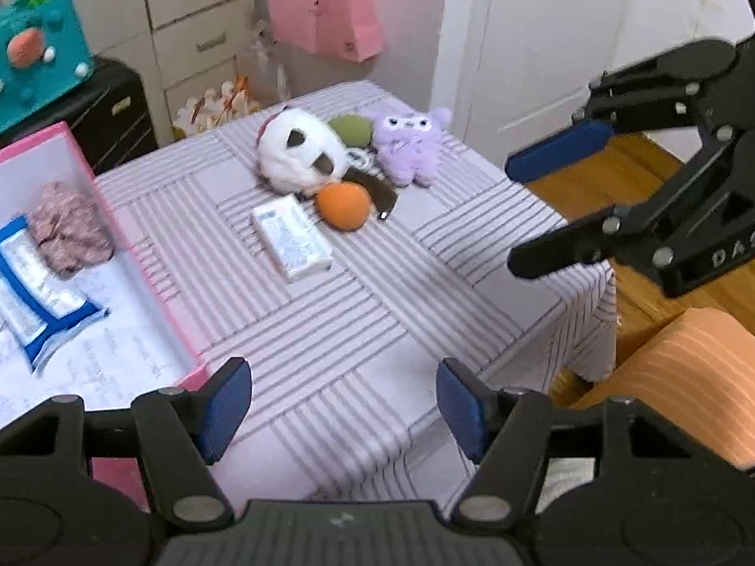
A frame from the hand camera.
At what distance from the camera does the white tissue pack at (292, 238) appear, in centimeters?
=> Along the camera's viewing axis, the white tissue pack at (292, 238) is 40.0 cm out.
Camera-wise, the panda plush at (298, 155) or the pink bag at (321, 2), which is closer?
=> Weighing the panda plush at (298, 155) against the pink bag at (321, 2) for camera distance, the nearer is the panda plush.
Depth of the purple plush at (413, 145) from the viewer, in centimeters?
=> Relative to the camera, the purple plush at (413, 145) sits at a depth of 46.9 cm.
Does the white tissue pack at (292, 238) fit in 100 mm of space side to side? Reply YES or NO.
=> YES.
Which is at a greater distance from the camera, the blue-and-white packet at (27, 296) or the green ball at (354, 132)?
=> Of the blue-and-white packet at (27, 296) and the green ball at (354, 132), the camera is farther from the green ball.
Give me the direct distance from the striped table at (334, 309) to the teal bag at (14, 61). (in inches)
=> The segment joining the striped table at (334, 309) and the teal bag at (14, 61) has a length of 30.1 in.
